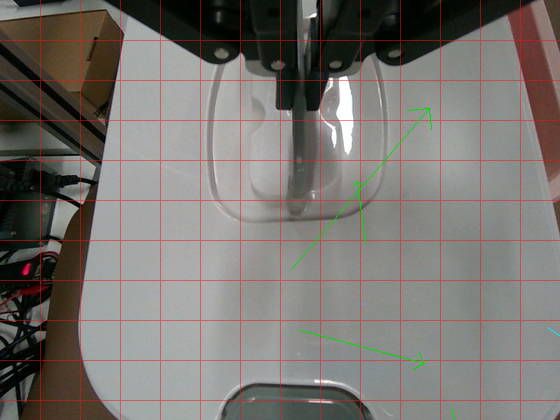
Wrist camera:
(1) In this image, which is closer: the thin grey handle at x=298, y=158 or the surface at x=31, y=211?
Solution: The thin grey handle at x=298, y=158.
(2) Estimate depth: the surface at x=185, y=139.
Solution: 0.187m.
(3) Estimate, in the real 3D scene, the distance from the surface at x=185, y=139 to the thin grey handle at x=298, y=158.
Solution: 0.069m.
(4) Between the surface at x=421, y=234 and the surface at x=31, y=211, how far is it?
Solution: 0.513m.
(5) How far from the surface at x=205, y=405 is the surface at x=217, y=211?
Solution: 0.088m.
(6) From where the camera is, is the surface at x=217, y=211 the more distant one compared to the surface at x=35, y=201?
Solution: No.
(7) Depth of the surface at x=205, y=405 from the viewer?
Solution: 0.145m.
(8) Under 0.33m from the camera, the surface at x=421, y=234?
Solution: Yes.
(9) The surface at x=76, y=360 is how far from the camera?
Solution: 0.406m.
